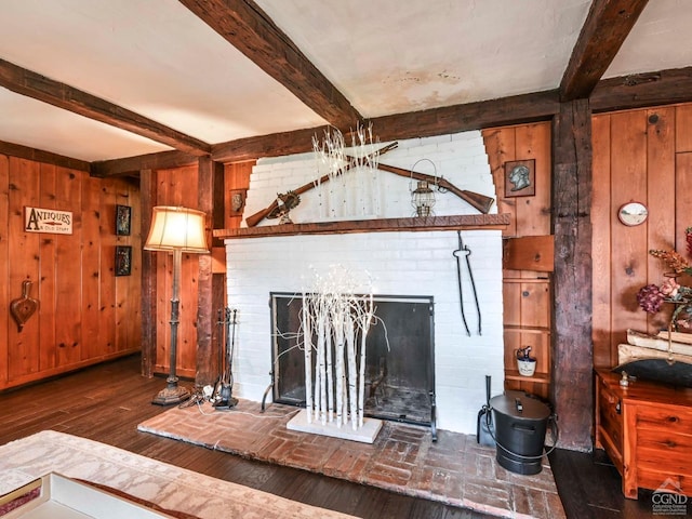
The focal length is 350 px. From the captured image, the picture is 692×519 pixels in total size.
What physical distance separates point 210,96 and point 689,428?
331cm

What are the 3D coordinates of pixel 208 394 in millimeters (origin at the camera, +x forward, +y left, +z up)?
(2984, 1177, -1149)

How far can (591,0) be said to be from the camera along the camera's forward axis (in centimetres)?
147

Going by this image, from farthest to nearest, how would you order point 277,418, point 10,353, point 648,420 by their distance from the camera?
1. point 10,353
2. point 277,418
3. point 648,420

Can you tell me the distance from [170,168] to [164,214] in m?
1.02

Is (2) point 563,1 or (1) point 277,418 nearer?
(2) point 563,1

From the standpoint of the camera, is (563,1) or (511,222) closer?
(563,1)

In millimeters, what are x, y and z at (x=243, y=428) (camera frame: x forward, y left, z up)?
(2498, 730, -1209)

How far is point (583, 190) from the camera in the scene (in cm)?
223

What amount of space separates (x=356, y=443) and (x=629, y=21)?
2.59 metres

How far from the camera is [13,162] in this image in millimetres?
3322

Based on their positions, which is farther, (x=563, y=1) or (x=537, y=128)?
(x=537, y=128)

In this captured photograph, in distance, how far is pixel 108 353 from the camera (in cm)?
418

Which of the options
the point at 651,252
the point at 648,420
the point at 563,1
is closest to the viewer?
the point at 563,1

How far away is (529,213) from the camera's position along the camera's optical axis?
2.46 m

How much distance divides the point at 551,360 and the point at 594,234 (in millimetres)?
891

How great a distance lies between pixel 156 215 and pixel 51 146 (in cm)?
156

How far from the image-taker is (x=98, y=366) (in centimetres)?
405

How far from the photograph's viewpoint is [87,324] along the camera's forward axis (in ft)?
13.0

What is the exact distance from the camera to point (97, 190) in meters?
4.08

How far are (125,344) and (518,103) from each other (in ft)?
16.1

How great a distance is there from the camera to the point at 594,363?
7.59ft

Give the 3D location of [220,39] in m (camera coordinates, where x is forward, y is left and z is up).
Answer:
(1.72, 0.62, 1.08)
